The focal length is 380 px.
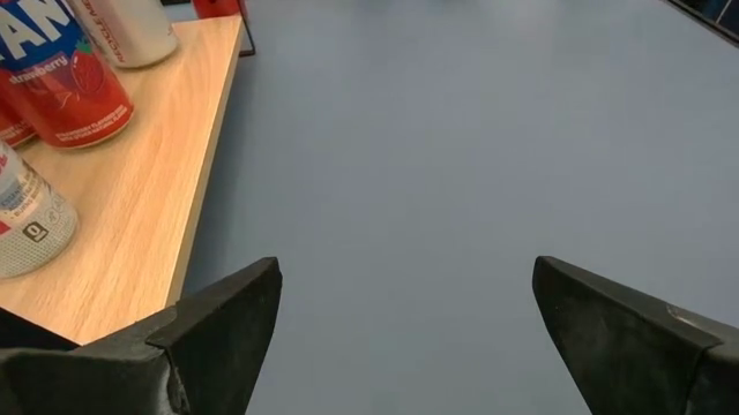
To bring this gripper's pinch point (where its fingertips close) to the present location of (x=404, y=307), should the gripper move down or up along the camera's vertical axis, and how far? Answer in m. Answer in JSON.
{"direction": "down", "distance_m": 0.041}

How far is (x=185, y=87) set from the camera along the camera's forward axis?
1.135 feet

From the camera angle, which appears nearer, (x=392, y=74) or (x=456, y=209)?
(x=456, y=209)

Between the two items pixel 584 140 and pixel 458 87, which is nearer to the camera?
pixel 584 140

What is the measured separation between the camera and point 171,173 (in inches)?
10.70

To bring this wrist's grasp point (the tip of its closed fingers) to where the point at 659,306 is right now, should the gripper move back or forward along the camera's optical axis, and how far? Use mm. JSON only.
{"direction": "back", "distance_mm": 36}

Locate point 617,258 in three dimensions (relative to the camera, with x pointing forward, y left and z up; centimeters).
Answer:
(25.4, -16.7, -3.1)

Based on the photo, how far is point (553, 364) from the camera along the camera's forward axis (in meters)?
0.207

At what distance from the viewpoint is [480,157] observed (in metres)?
0.336

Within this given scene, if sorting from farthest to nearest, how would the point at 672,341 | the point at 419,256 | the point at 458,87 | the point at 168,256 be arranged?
the point at 458,87
the point at 419,256
the point at 168,256
the point at 672,341

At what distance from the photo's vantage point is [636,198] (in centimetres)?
29.1

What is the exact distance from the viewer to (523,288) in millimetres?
244

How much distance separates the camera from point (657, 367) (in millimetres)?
66

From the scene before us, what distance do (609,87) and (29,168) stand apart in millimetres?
503

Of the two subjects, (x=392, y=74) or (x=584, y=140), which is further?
(x=392, y=74)

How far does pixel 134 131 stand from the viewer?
304 millimetres

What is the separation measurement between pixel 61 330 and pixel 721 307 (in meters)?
0.373

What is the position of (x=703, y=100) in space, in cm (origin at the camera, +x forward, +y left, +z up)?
(37.5, -33.5, 11.4)

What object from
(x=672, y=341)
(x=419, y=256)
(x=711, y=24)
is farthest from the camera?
(x=711, y=24)

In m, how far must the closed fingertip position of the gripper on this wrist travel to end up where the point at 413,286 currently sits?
0.145

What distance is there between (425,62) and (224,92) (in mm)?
241

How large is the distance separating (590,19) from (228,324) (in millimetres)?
635

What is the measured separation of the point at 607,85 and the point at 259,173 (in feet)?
1.243

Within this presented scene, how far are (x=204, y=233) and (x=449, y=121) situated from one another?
24.9 cm

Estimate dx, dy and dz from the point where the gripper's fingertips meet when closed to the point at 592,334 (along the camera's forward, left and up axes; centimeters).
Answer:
(-2.8, -3.9, -0.8)

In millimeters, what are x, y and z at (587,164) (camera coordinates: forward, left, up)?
(322, -186, 42)

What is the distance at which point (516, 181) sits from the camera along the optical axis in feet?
1.027
